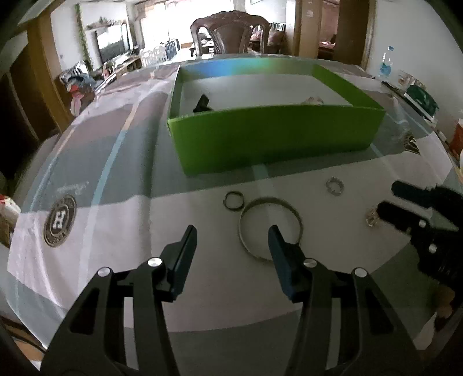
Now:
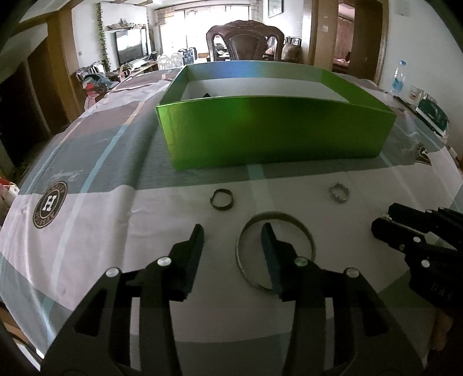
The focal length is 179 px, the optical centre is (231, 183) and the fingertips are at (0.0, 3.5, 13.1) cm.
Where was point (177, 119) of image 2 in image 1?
[187, 132]
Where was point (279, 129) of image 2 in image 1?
[280, 133]
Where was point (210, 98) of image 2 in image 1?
[215, 111]
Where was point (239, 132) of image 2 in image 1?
[244, 139]
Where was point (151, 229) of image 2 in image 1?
[174, 236]
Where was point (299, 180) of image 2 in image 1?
[299, 176]
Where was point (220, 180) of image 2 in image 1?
[229, 183]
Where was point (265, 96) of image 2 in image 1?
[268, 106]
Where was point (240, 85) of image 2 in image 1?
[235, 83]
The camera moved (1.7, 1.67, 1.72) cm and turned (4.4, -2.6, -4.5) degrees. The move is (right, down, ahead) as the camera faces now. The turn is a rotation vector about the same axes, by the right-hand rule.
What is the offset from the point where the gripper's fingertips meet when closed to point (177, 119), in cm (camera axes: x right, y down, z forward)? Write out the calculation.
Same point in image 1: (187, 132)
Lens distortion: too large to triangulate
Depth ~ 13.5 cm
Right of the camera ~ -4.5 cm
Down from the camera ~ -5.3 cm
Offset = (right, down, depth) - fingertips = (-4.5, -5.3, 13.5) - (0.0, 3.5, 13.1) = (-4.5, -8.8, 0.4) cm
Between the fingers? no
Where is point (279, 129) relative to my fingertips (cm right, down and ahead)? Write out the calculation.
Same point in image 1: (280, 133)
Lens distortion: small
Corrected for the turn = (280, 133) rotated by (-4.4, 2.6, 4.5) degrees = (291, 151)
Shift in y = 151 - 129 = 22 px
Pixels from centre = 151 - 183 = -32 px
Depth = (focal length * move down - pixels from centre * move ahead) / shift = (179 * 1.67 - (-32) * 1.72) / 22 = (298.93 - (-55.04)) / 22 = 353.97 / 22 = 16.1 cm
Right of the camera ~ 4.6 cm
Down from the camera ~ -5.2 cm
Offset = (right, down, depth) - fingertips = (4.6, -5.2, 16.1) - (0.0, 3.5, 13.1) = (4.6, -8.7, 3.0) cm
Between the fingers? no
